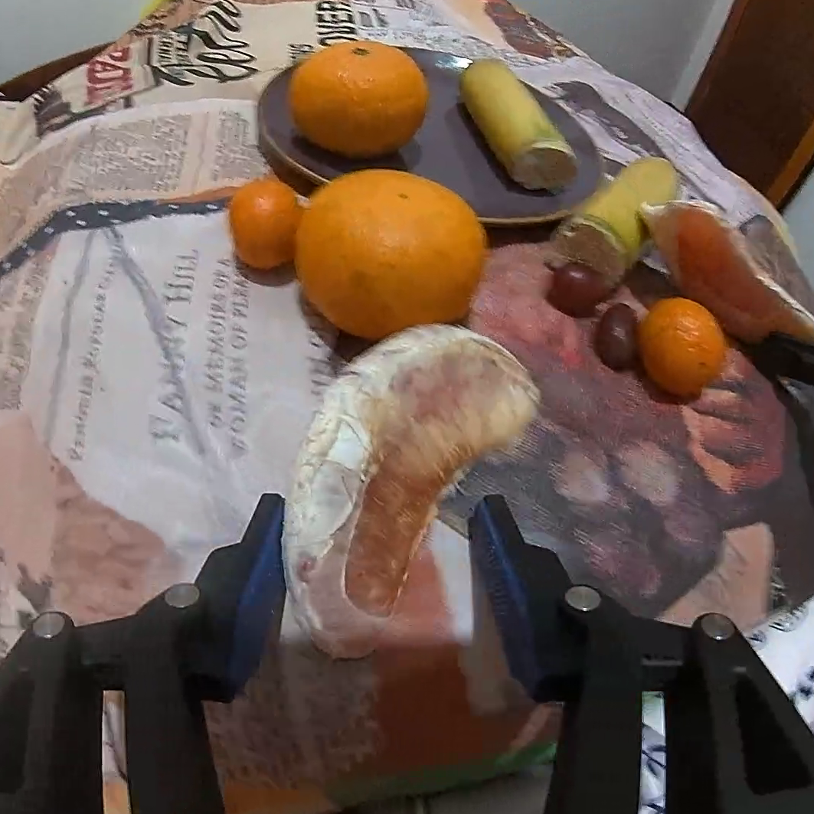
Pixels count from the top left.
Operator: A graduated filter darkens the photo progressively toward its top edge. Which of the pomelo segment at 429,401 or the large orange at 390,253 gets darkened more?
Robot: The large orange
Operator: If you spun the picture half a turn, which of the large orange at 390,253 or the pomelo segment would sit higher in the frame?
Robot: The pomelo segment
